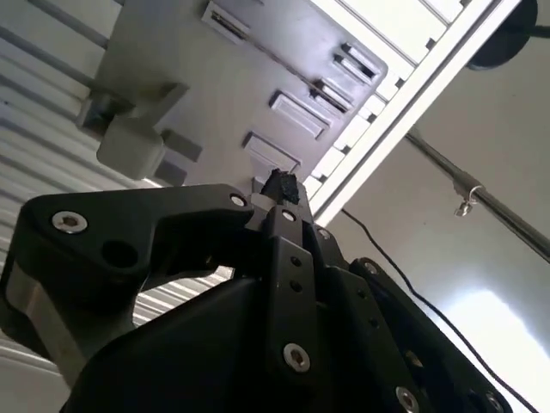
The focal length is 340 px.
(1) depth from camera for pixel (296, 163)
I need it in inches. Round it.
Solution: about 13 in
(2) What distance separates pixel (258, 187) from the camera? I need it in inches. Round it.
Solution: about 13 in
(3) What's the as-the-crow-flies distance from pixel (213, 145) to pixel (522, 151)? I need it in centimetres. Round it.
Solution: about 131 cm
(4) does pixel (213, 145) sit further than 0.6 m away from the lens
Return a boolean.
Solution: false
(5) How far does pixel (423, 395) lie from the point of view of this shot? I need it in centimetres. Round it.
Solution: about 7 cm
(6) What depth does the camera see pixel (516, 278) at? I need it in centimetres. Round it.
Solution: about 154 cm
